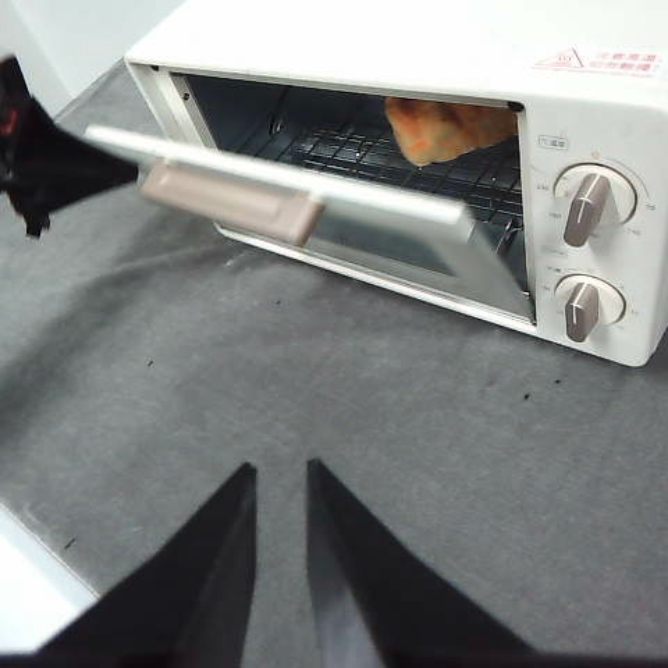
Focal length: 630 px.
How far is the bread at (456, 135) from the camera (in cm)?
36.4
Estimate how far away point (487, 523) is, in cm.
36.7
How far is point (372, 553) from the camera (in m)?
0.085
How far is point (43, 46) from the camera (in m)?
1.308
